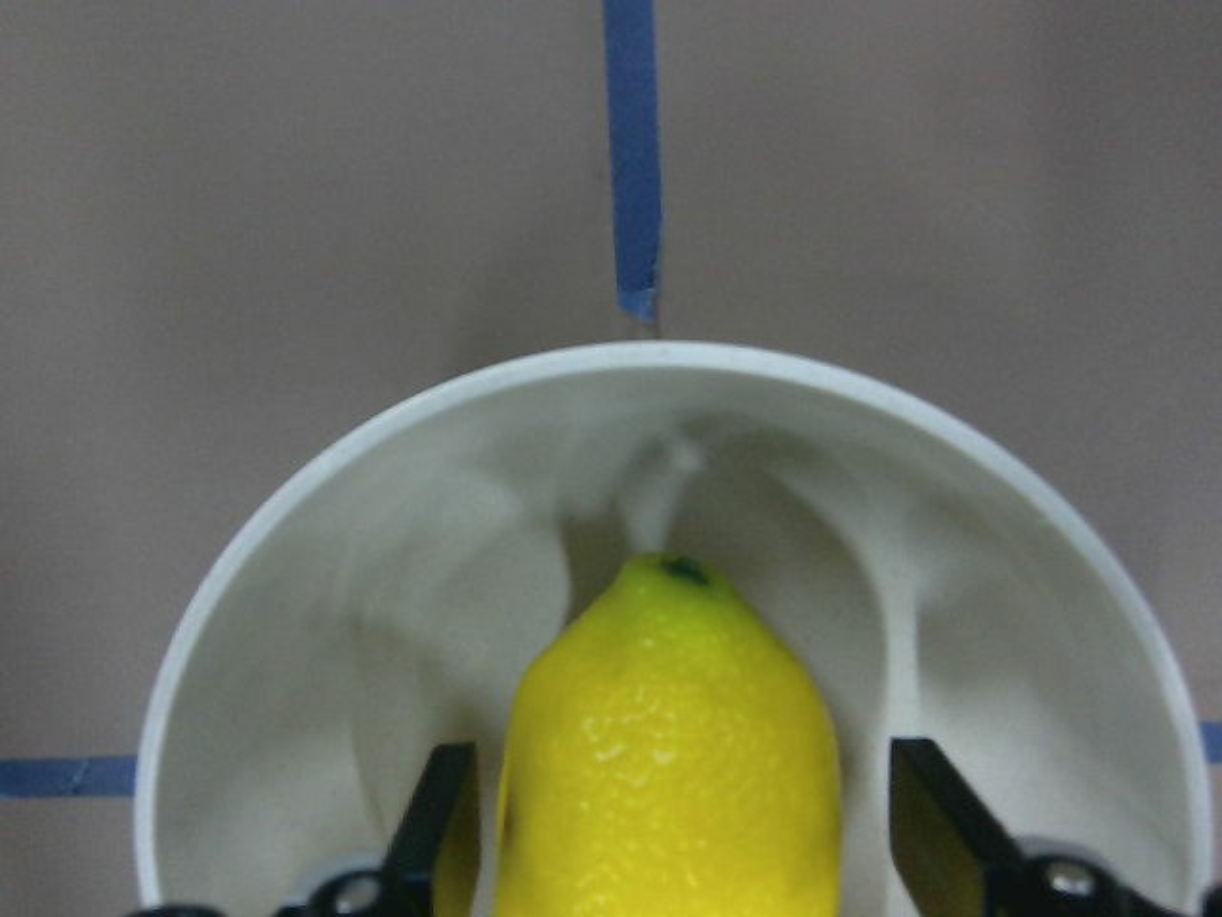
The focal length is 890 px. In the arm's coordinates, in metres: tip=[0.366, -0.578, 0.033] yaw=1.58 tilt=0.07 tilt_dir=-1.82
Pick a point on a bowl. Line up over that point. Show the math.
Bowl: pixel (367, 625)
Going straight down, the gripper lands at: (680, 778)
Error right in the picture ≈ -0.058 m
Error up in the picture ≈ 0.027 m
Picture right, in the arm's axes = (cos(yaw), sin(yaw)) = (cos(1.58), sin(1.58)) = (-0.009, 1.000)
Picture up, in the arm's axes = (-sin(yaw), cos(yaw)) = (-1.000, -0.009)
Move = error right × picture right + error up × picture up = -0.058 × (-0.009, 1.000) + 0.027 × (-1.000, -0.009) = (-0.026, -0.058) m
New position = tip + move = (0.366, -0.578) + (-0.026, -0.058) = (0.340, -0.636) m
Length of the move = √((-0.026)² + (-0.058)²) = 0.064 m
Lined up before moving (within 0.02 m)? 0.064 ≥ 0.02, so no
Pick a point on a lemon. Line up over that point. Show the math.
Lemon: pixel (673, 772)
Going straight down, the gripper lands at: (680, 778)
Error right in the picture ≈ -0.001 m
Error up in the picture ≈ 0.012 m
Picture right, in the arm's axes = (cos(yaw), sin(yaw)) = (cos(1.58), sin(1.58)) = (-0.009, 1.000)
Picture up, in the arm's axes = (-sin(yaw), cos(yaw)) = (-1.000, -0.009)
Move = error right × picture right + error up × picture up = -0.001 × (-0.009, 1.000) + 0.012 × (-1.000, -0.009) = (-0.012, -0.001) m
New position = tip + move = (0.366, -0.578) + (-0.012, -0.001) = (0.354, -0.579) m
Length of the move = √((-0.012)² + (-0.001)²) = 0.012 m
Lined up before moving (within 0.02 m)? 0.012 < 0.02, so yes
